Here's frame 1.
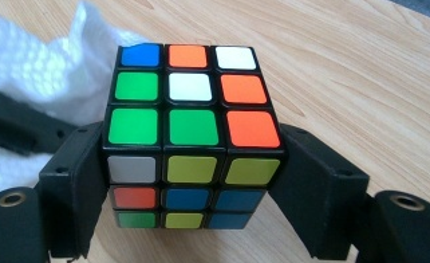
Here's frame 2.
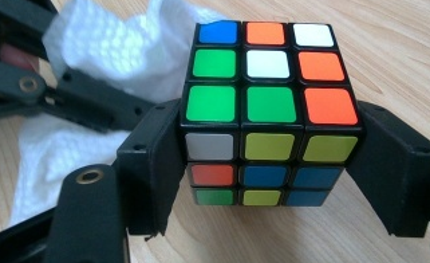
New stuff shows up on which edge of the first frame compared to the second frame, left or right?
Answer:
Right
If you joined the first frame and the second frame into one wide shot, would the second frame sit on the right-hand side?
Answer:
No
